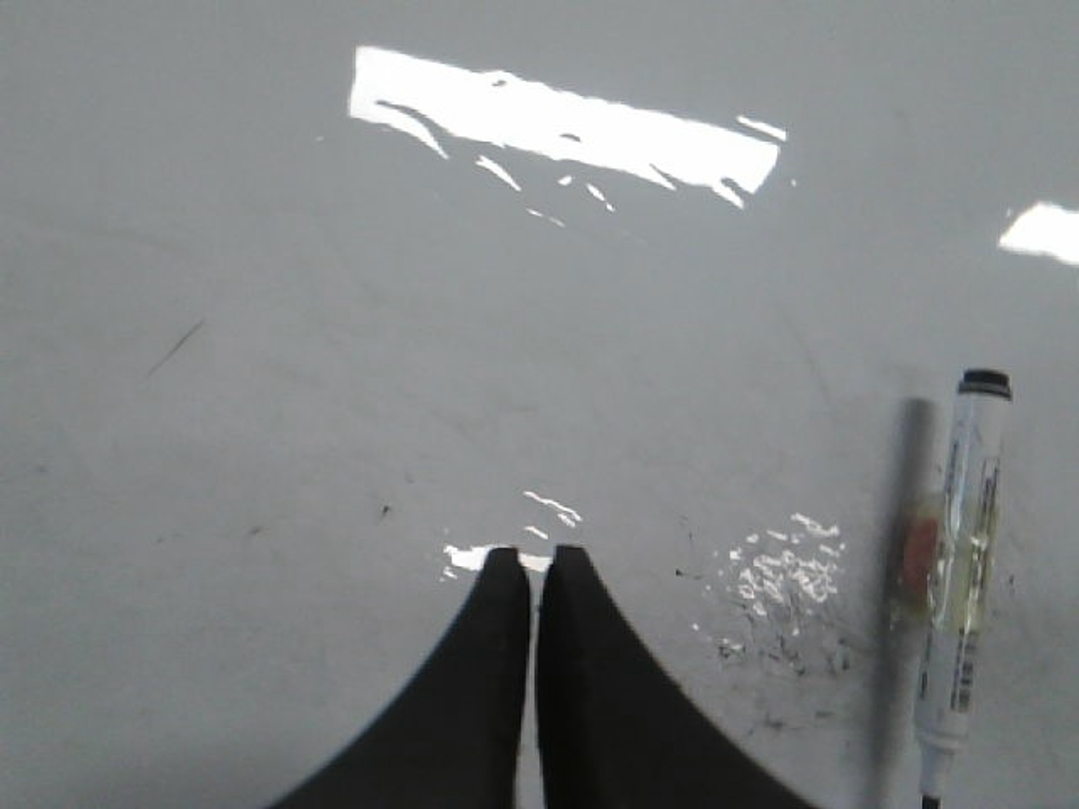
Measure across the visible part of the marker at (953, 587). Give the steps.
Actual size ≈ 1.8 cm
Edge pixels: (930, 584), (986, 592)
Size in pixels = √((986 − 930)² + (592 − 584)²) = 57 px
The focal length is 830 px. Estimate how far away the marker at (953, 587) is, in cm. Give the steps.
Depth = focal length × actual size / size in pixels = 830 × 1.8 / 57 = 26.2 cm
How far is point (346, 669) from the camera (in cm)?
21.7
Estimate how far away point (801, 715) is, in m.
0.27
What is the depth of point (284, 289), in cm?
21.8
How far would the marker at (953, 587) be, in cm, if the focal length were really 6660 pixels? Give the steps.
Depth = focal length × actual size / size in pixels = 6660 × 1.8 / 57 = 210.3 cm
